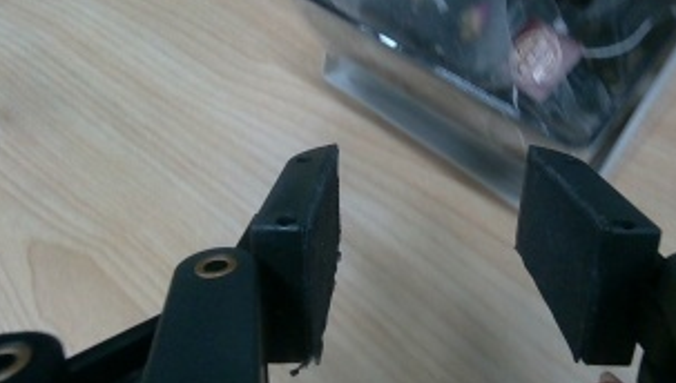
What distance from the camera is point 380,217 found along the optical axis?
7.57 inches

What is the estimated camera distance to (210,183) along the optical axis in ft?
0.677

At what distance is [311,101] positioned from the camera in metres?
0.234

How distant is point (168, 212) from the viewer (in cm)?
19.9

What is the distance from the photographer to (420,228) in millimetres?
188

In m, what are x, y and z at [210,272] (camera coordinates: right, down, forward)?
(-0.018, 0.012, 0.074)

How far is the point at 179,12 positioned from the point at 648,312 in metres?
0.281

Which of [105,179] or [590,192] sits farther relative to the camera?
[105,179]

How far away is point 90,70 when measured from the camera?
25.4cm

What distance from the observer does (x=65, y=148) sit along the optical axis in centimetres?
22.2

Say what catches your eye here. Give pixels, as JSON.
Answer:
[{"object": "clear box", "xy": [534, 32]}]

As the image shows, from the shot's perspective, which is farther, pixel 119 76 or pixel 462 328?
pixel 119 76

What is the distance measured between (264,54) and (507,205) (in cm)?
14.8

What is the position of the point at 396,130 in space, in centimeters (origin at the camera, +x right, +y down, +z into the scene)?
(2.7, -2.8, 22.0)

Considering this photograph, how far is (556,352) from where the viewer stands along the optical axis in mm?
157

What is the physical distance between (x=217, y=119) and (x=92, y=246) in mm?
75

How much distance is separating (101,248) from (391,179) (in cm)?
11.4

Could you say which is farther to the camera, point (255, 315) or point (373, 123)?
point (373, 123)
